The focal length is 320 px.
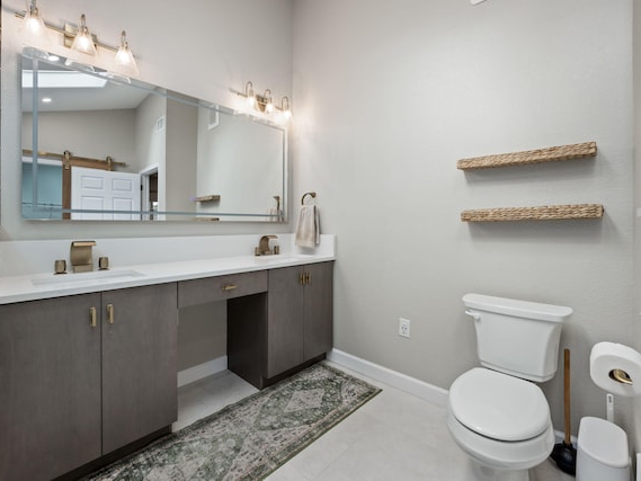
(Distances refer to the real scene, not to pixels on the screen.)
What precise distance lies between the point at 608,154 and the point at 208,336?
2.51 metres

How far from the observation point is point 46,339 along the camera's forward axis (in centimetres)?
120

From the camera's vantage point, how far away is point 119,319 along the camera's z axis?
1.39m

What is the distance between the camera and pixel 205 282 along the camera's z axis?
1.69 meters

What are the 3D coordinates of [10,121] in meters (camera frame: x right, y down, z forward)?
(-1.48, -0.57, 1.48)

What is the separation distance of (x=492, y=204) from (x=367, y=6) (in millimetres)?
1670

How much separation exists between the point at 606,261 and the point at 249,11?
9.19ft

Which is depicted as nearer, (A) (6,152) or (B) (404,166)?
(A) (6,152)

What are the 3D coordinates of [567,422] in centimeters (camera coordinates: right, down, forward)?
(113, 84, 150)

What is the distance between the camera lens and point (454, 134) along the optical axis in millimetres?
1905

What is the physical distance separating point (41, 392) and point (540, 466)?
2166 mm

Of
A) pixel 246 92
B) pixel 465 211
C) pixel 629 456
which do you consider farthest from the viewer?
pixel 246 92

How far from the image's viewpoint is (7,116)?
4.83ft

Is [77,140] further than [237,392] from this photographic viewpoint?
No

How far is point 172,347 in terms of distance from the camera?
158cm

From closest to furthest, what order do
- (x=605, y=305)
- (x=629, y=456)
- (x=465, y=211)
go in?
(x=629, y=456), (x=605, y=305), (x=465, y=211)

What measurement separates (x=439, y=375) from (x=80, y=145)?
2473 millimetres

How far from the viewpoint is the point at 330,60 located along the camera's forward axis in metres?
2.52

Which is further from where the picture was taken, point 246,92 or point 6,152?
point 246,92

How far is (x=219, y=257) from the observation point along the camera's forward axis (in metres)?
2.31

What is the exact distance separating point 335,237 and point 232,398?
1330 millimetres

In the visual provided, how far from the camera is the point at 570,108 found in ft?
5.11

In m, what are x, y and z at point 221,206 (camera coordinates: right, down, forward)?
(-0.72, -0.25, 2.31)
